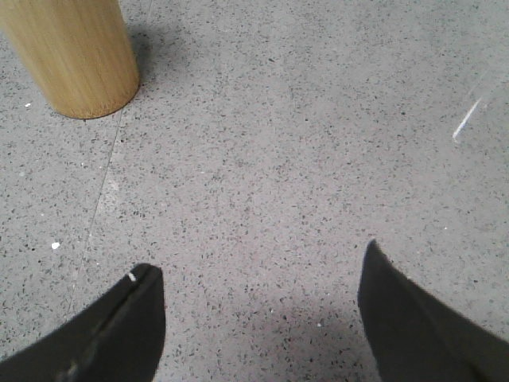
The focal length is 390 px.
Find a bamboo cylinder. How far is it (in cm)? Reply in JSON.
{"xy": [71, 52], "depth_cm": 26.6}
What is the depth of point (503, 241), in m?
0.28
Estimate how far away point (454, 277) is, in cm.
26.6
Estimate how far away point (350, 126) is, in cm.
32.9
